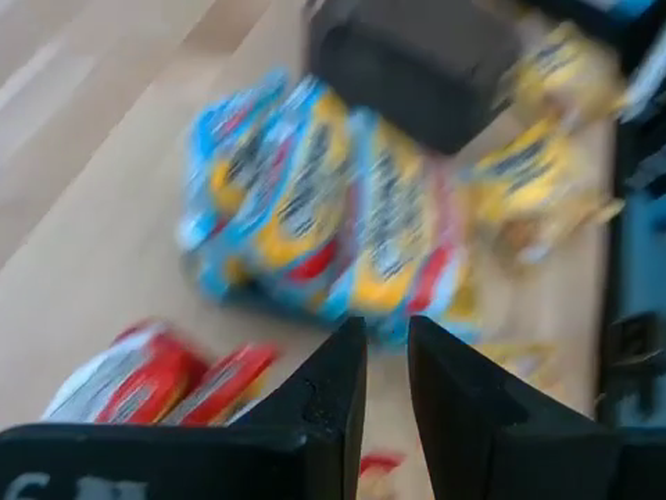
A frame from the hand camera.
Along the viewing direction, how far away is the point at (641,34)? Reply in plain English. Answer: Along the camera's viewing axis, the point at (641,34) is 57.4 cm out.
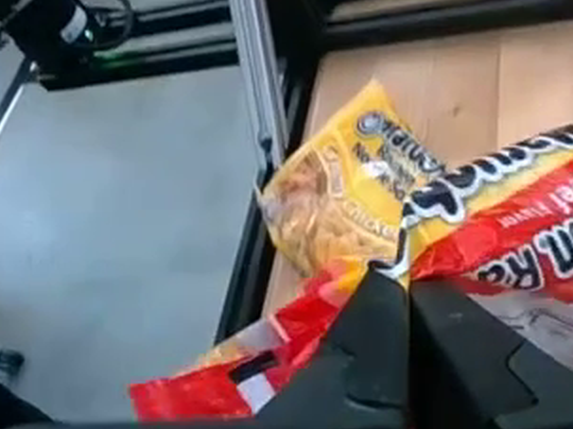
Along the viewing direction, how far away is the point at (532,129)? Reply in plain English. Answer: Along the camera's viewing axis, the point at (532,129) is 37.6 cm out.
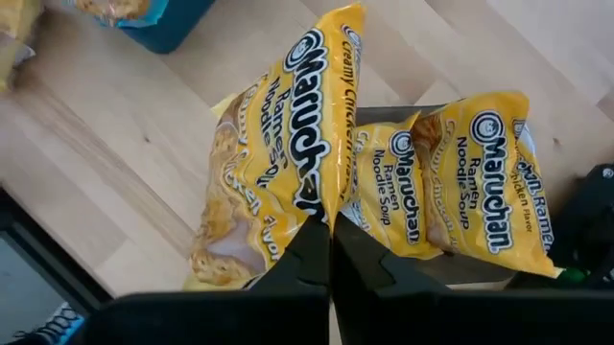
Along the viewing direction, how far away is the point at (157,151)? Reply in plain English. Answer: Along the camera's viewing axis, the point at (157,151) is 30.0 cm out.
